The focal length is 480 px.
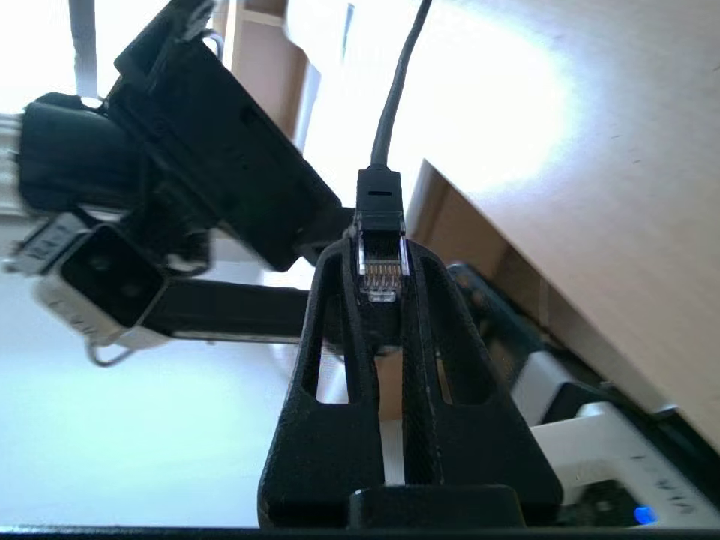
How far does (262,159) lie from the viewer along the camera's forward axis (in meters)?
0.235

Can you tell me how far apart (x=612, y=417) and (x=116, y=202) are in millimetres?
481

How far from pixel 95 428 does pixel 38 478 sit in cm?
23.7

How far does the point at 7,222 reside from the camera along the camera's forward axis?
2.359m

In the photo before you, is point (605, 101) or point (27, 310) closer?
point (605, 101)

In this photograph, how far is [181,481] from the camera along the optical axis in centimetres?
167.4

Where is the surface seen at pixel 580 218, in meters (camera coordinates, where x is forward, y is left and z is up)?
(0.547, -0.243, 0.057)

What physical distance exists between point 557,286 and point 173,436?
167.1 centimetres

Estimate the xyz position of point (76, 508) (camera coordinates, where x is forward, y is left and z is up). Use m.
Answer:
(1.513, 0.918, -0.772)

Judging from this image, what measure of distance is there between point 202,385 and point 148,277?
1843 mm

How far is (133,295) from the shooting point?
22.8 cm

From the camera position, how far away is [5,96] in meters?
2.203

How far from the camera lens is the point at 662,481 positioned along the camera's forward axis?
0.429 m

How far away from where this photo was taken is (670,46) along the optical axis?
1.488 ft

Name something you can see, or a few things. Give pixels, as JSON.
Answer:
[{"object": "ethernet cable", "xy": [381, 256]}]

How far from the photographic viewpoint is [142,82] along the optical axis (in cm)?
20.6

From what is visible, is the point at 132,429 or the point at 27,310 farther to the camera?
the point at 27,310

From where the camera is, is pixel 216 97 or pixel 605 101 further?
pixel 605 101
